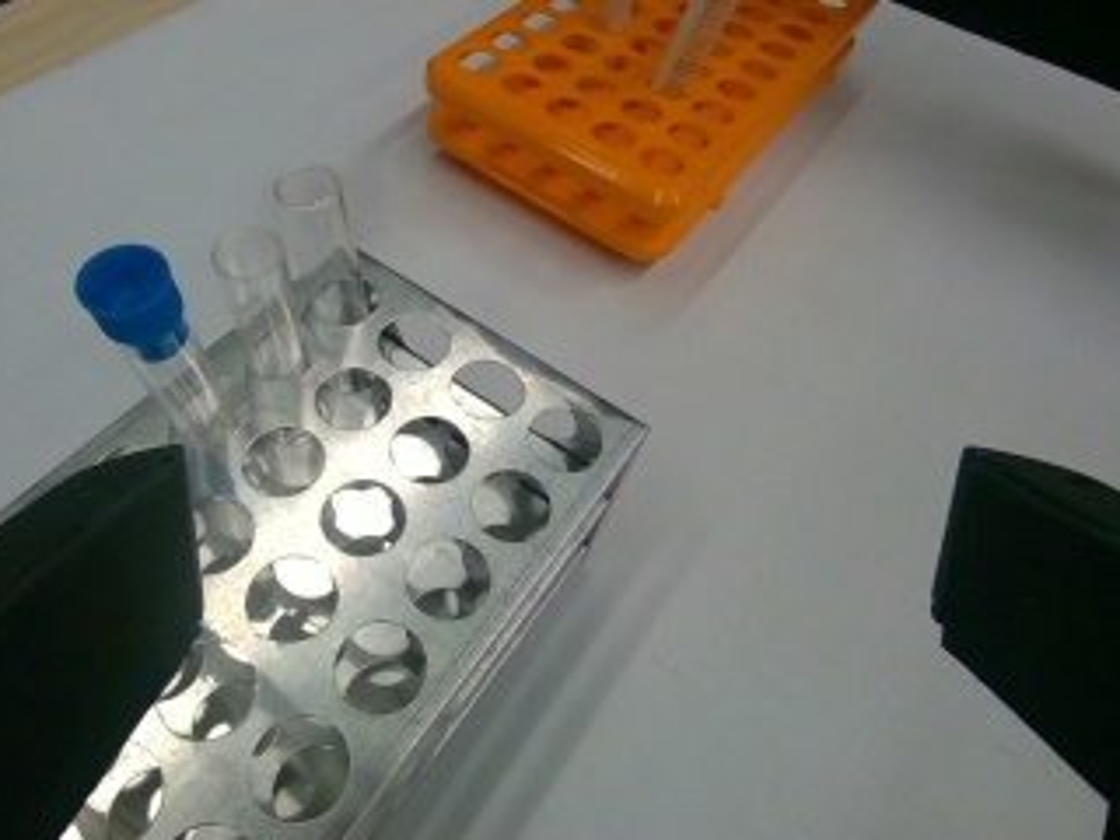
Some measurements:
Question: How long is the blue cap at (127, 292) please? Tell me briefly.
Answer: That's around 2 centimetres.

